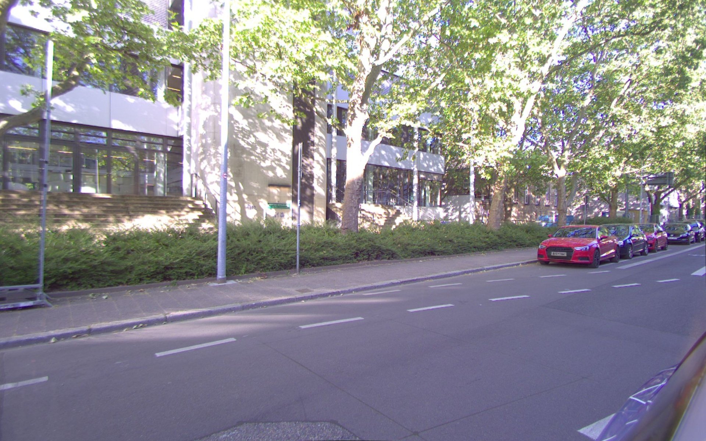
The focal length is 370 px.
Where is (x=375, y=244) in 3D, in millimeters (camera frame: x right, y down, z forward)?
(840, 827, 11257)

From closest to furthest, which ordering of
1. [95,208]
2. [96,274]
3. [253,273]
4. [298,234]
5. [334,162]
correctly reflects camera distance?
1. [96,274]
2. [253,273]
3. [298,234]
4. [95,208]
5. [334,162]

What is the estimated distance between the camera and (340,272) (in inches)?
376

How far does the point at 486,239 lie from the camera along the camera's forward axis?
15548mm

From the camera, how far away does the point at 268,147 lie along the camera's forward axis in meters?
17.7

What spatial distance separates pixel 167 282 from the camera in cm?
743

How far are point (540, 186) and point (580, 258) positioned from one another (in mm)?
39413

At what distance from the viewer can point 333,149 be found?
70.4ft

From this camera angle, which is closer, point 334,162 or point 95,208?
point 95,208

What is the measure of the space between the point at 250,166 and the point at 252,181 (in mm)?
704

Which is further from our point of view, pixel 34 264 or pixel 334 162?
pixel 334 162

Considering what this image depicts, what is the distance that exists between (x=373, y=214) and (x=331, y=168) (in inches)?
139

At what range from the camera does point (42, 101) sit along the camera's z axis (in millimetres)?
6938

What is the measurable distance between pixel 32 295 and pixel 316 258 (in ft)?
19.0

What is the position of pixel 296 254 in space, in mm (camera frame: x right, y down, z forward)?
(-1331, 954, 9490)

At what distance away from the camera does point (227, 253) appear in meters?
8.92

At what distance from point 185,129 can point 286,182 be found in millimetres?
5098

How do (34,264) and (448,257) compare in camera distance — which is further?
(448,257)

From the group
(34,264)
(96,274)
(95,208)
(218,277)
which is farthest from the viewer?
(95,208)

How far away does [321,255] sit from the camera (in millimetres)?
10038

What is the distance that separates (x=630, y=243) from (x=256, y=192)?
53.3ft

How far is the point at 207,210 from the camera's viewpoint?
1646 centimetres

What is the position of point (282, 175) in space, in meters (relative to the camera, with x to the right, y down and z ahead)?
(-3.28, -1.93, 18.15)
